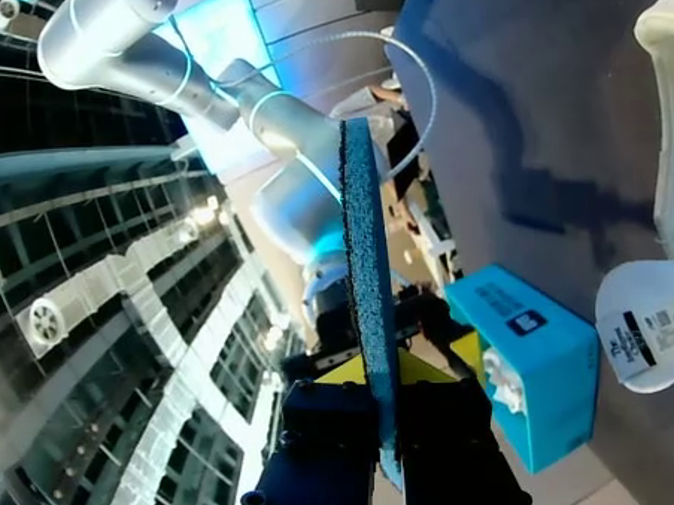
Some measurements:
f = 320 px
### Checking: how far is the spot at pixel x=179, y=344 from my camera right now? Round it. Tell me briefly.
Close to 421cm.

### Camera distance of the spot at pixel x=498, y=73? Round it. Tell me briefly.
Maybe 35cm.

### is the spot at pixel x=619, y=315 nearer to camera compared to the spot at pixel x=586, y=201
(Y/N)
Y

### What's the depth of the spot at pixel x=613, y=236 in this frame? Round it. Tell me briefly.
The spot at pixel x=613, y=236 sits about 25cm away.

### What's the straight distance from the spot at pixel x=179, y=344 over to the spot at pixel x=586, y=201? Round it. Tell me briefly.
They're about 499cm apart.

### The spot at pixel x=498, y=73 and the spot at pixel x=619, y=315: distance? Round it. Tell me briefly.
~38cm

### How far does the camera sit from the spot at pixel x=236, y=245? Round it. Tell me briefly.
Maybe 690cm.

